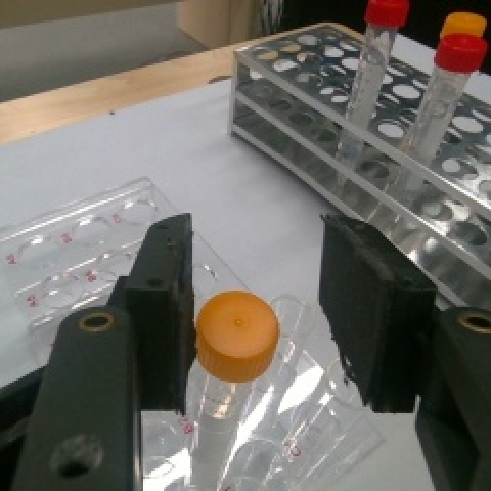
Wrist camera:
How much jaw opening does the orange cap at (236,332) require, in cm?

It's about 2.0 cm across.

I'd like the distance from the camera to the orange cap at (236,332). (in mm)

It's roughly 107 mm from the lens.

